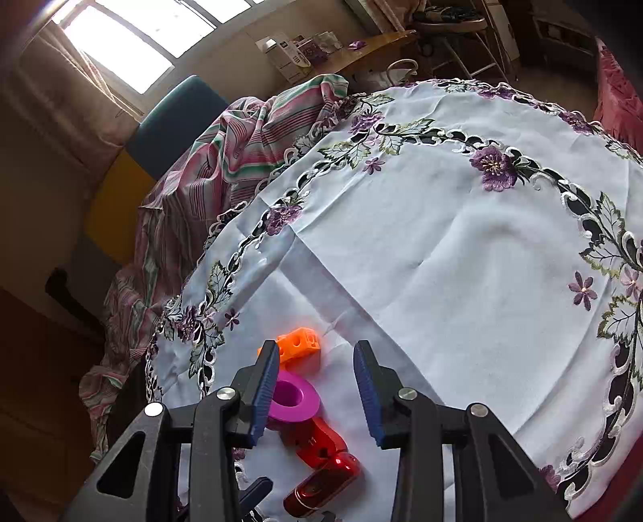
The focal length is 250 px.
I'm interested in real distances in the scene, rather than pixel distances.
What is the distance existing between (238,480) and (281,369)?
0.457ft

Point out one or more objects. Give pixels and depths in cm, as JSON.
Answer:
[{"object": "red block", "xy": [318, 442], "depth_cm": 15.7}, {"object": "orange block", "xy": [299, 345], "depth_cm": 20.5}, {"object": "purple cup", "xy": [295, 398], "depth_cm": 18.8}, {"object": "capsule", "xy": [322, 482], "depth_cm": 13.0}]

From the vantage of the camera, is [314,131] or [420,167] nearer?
[420,167]

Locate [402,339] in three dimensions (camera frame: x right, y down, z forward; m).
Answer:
(0.065, 0.044, 0.173)

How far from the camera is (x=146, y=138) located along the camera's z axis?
24.38 inches

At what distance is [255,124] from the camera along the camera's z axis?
43.0 cm

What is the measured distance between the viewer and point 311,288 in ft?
0.820

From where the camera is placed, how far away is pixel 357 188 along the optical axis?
27.6 cm

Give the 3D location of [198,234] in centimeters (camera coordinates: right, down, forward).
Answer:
(-26.0, -10.2, 49.7)

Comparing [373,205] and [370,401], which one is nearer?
[370,401]

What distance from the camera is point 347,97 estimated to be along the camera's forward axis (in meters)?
0.387

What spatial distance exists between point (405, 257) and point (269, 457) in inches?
8.76

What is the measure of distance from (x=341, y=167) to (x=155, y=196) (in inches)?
23.91

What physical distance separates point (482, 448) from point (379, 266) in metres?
0.180

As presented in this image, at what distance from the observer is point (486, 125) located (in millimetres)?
202

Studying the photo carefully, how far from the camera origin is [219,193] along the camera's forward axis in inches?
17.79

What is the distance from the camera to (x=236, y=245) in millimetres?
373

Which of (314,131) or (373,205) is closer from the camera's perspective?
(373,205)
